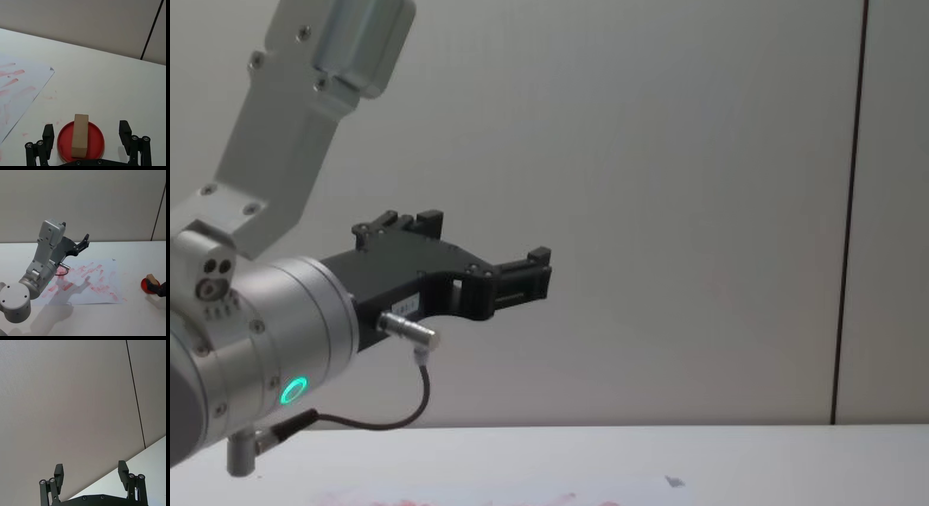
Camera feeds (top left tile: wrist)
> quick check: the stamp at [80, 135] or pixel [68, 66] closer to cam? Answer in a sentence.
It looks like the stamp at [80, 135] is nearer.
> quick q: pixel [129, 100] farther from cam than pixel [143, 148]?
Yep.
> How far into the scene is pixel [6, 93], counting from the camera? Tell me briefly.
0.280 meters, roughly.
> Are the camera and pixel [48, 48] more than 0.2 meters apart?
Yep.
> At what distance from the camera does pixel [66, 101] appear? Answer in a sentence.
Its depth is about 0.279 meters.
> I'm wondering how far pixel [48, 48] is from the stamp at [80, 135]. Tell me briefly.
Looks like 0.268 meters.
